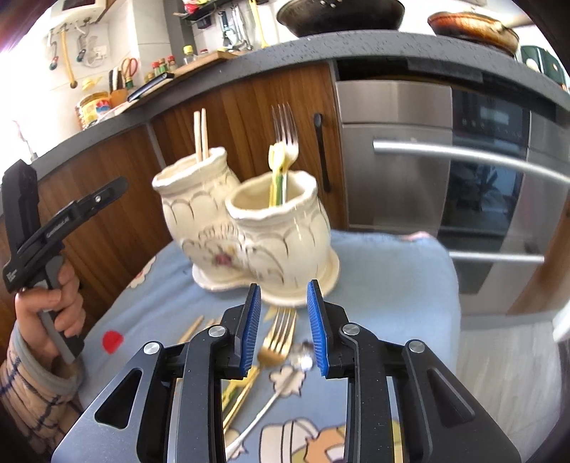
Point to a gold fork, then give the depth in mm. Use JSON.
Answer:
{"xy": [280, 333], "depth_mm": 198}

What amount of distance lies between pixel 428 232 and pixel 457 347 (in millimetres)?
310

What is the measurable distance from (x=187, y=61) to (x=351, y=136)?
0.772 meters

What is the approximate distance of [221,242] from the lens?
195 mm

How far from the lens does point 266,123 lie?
374 millimetres

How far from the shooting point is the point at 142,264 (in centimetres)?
49.0

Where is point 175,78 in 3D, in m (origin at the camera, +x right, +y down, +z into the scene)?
(-0.206, -0.294, 0.294)

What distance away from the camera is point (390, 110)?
0.937 ft

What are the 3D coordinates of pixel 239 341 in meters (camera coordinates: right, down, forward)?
(-0.017, 0.039, 0.073)

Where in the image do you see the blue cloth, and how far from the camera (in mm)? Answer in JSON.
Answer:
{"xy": [392, 285], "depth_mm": 214}

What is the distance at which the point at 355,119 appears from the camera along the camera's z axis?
0.317 m

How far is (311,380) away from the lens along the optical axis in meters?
0.156

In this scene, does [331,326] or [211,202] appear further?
[211,202]

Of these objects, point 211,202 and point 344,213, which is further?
point 344,213

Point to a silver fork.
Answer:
[285,135]

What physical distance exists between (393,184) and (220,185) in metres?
0.314

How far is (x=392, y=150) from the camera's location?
0.946ft

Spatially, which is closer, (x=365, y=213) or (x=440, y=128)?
(x=440, y=128)

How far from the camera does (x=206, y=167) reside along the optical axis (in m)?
0.175
